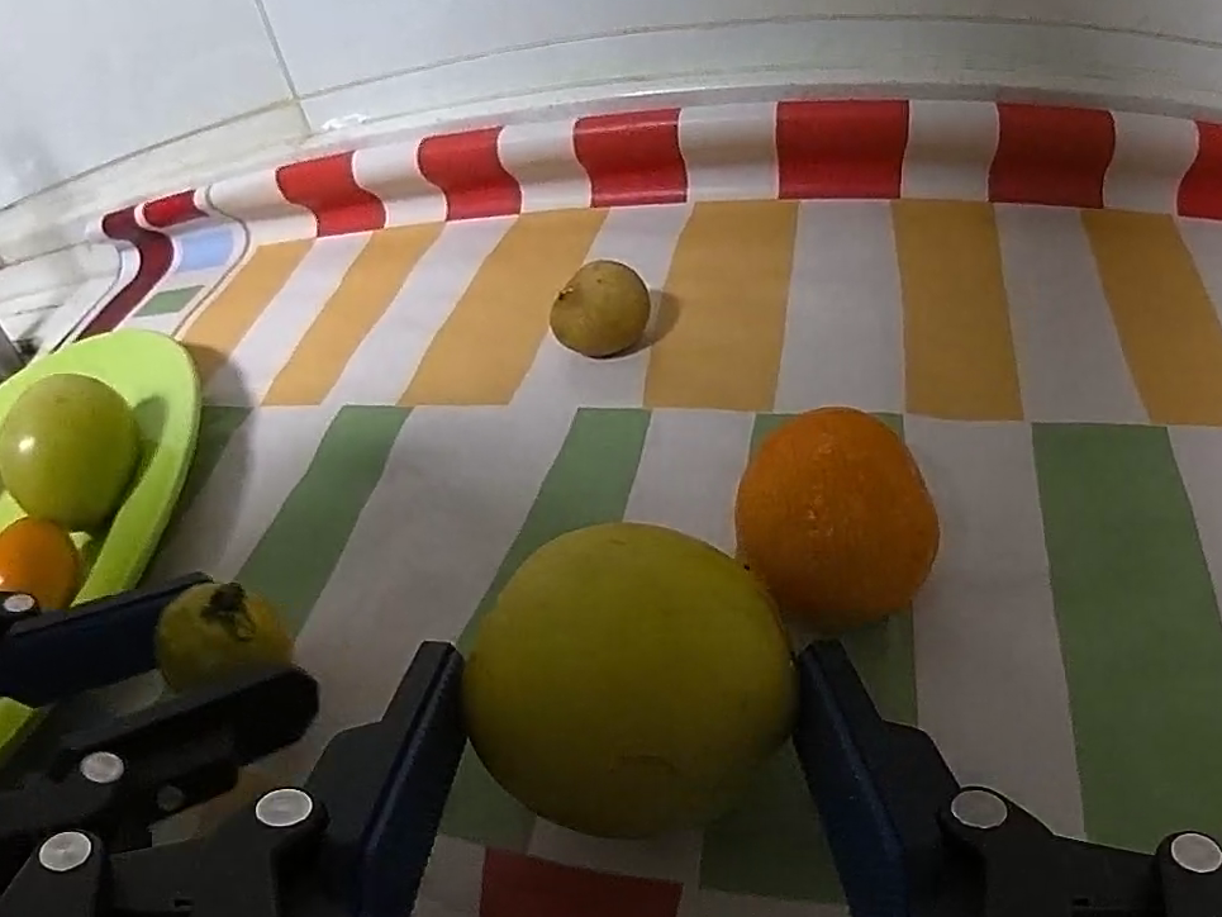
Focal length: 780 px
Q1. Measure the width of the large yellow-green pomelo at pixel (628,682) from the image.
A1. roughly 4.5 cm

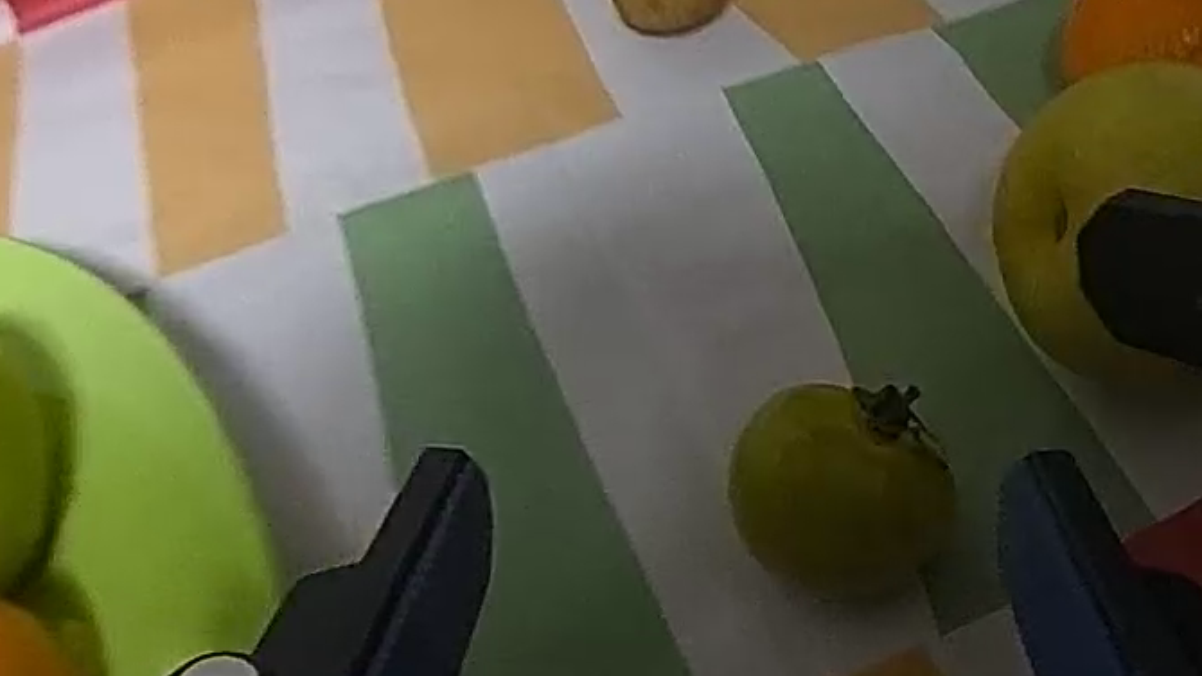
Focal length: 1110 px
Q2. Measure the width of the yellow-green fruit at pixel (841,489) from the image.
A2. roughly 2.9 cm

